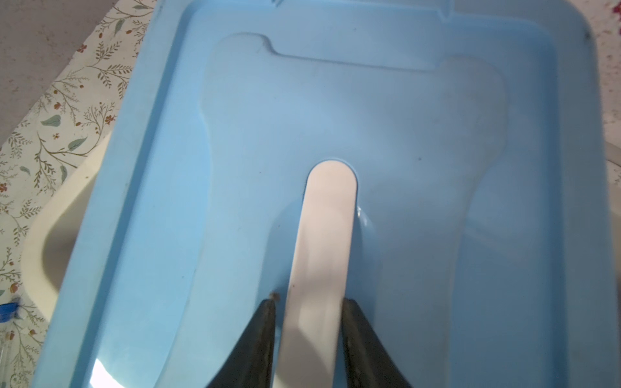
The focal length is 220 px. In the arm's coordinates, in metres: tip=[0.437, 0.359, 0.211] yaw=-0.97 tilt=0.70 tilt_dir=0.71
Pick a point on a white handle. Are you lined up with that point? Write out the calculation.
White handle: at (329, 218)
Where the gripper would land, going straight down: (305, 312)
Error right in the picture ≈ 0.012 m
Error up in the picture ≈ 0.038 m
Picture right, in the arm's axes = (cos(yaw), sin(yaw)) = (cos(-0.97), sin(-0.97)) = (0.565, -0.825)
Picture up, in the arm's axes = (-sin(yaw), cos(yaw)) = (0.825, 0.565)
Move = error right × picture right + error up × picture up = 0.012 × (0.565, -0.825) + 0.038 × (0.825, 0.565) = (0.038, 0.012) m
New position = tip + move = (0.437, 0.359) + (0.038, 0.012) = (0.475, 0.371) m
Length of the move = √(0.038² + 0.012²) = 0.040 m
Lined up (within 0.02 m)? 0.040 ≥ 0.02, so no
